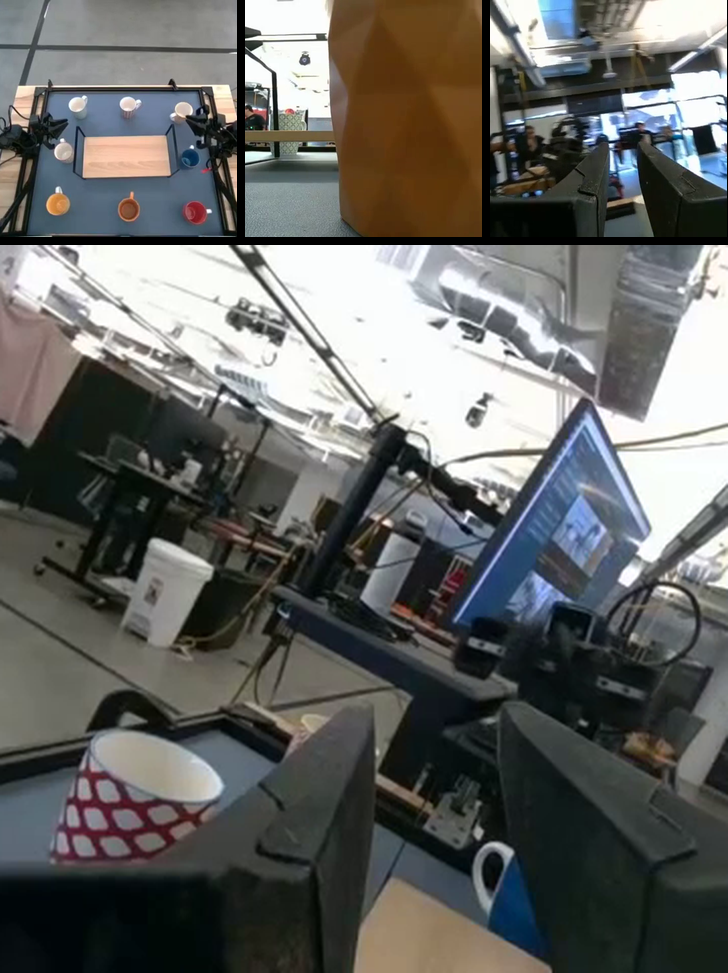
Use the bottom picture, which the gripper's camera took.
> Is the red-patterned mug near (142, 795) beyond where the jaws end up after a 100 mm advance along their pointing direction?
Yep.
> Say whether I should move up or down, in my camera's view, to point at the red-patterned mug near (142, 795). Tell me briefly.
Down, in the image.
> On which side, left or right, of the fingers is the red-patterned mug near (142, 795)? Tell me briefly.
The answer is left.
